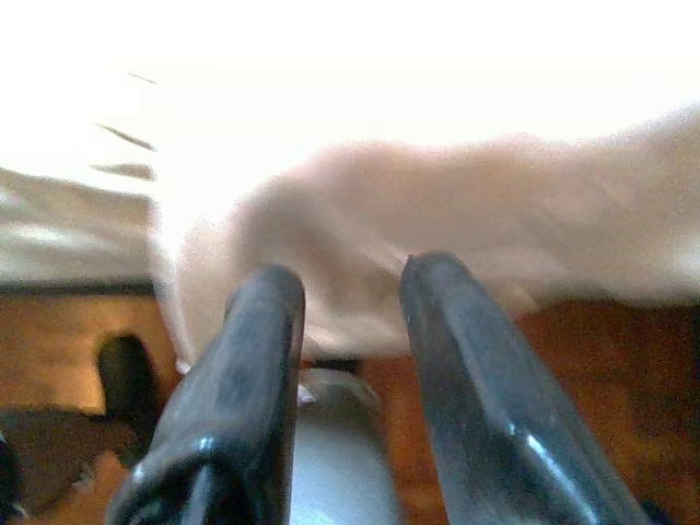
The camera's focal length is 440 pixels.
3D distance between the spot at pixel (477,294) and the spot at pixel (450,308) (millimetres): 6
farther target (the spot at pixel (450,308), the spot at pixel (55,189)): spot at pixel (55,189)
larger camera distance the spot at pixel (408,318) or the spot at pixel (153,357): spot at pixel (153,357)
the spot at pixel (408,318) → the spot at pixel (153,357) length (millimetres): 666
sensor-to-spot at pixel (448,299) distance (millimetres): 75
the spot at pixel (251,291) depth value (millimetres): 76
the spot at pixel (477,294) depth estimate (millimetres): 75
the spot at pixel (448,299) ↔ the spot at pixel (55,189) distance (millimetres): 240
